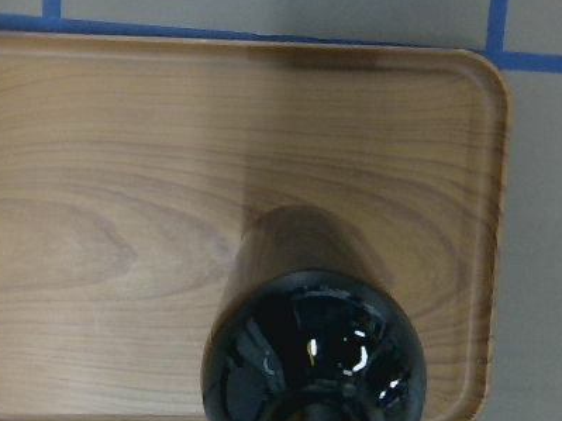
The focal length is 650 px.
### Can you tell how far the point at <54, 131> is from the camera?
about 35.8 cm

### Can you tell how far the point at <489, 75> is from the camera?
about 36.6 cm

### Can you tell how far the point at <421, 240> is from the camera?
about 37.5 cm

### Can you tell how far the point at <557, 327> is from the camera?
about 38.8 cm

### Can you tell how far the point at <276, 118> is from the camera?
about 36.4 cm

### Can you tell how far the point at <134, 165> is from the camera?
about 36.2 cm

